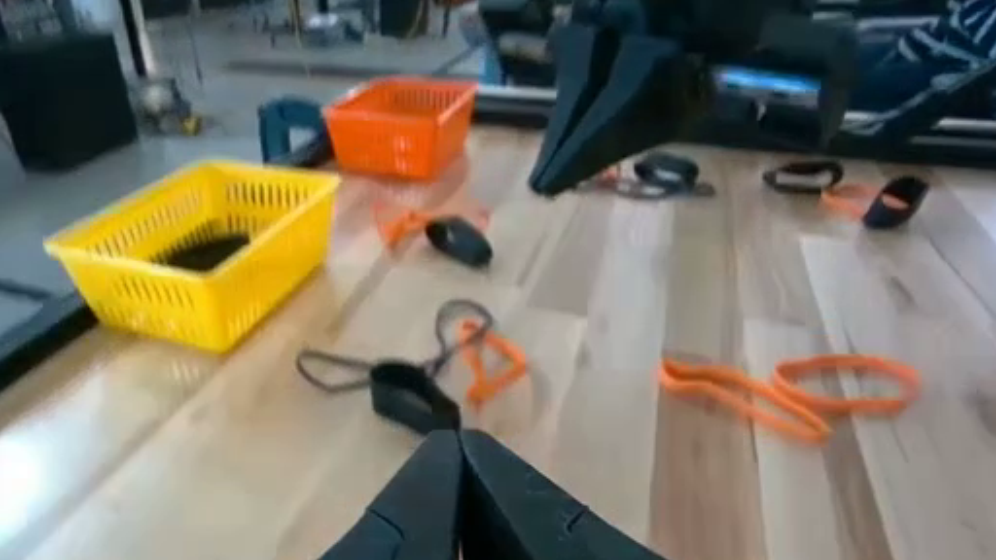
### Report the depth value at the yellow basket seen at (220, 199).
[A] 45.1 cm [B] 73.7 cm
[A]

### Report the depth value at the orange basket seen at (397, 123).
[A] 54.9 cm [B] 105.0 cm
[A]

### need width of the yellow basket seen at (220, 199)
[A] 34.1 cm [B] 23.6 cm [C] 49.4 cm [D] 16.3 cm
[D]

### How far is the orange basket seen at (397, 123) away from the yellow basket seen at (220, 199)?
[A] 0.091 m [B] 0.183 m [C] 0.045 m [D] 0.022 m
[B]

